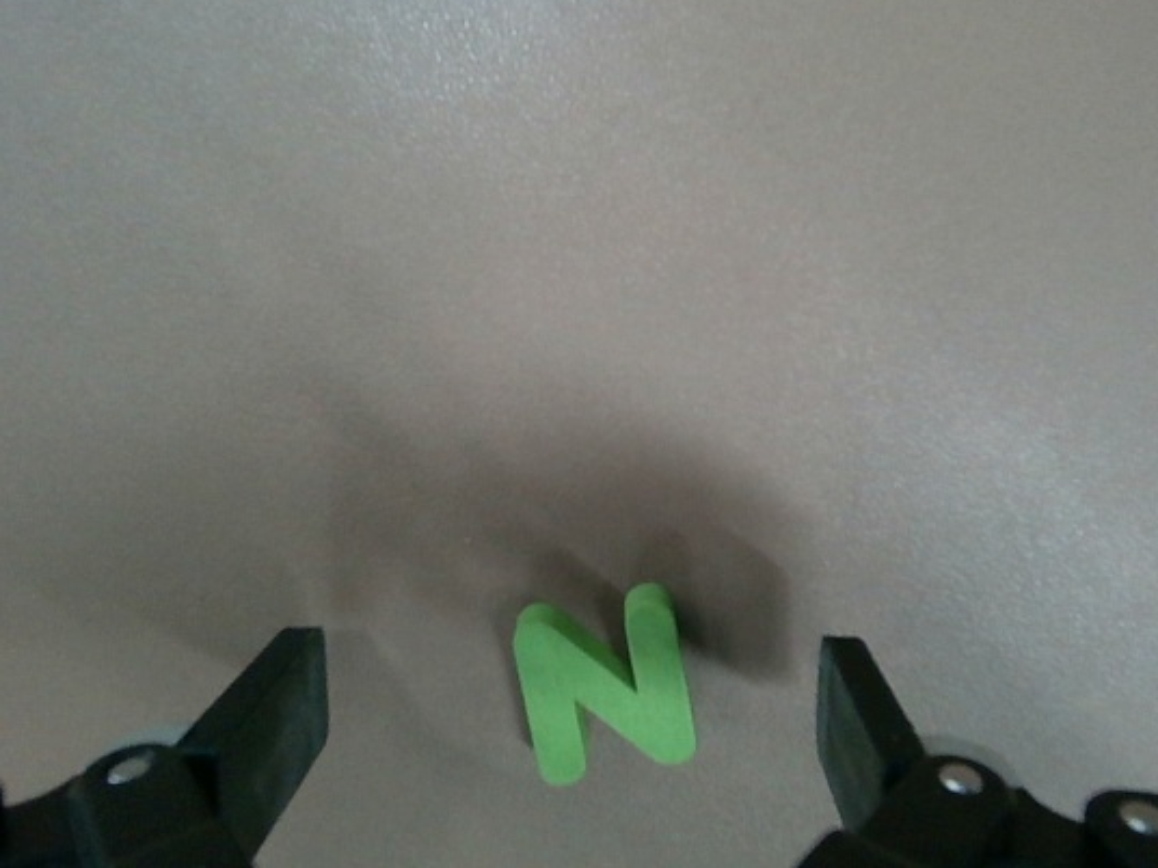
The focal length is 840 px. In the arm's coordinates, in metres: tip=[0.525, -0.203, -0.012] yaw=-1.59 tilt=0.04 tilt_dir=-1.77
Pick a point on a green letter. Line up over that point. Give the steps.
Green letter: at (573, 674)
Spot straight below the gripper: (574, 675)
Gap right in the image ≈ 0.001 m
Gap up in the image ≈ 0.005 m
Image right, in the arm's axes = (cos(yaw), sin(yaw)) = (cos(-1.59), sin(-1.59)) = (-0.019, -1.000)
Image up, in the arm's axes = (-sin(yaw), cos(yaw)) = (1.000, -0.019)
Move = gap right × image right + gap up × image up = 0.001 × (-0.019, -1.000) + 0.005 × (1.000, -0.019) = (0.005, -0.001) m
New position = tip + move = (0.525, -0.203) + (0.005, -0.001) = (0.530, -0.204) m
Distance to move = √(0.005² + (-0.001)²) = 0.005 m
Lined up before moving (within 0.02 m)? 0.005 < 0.02, so yes
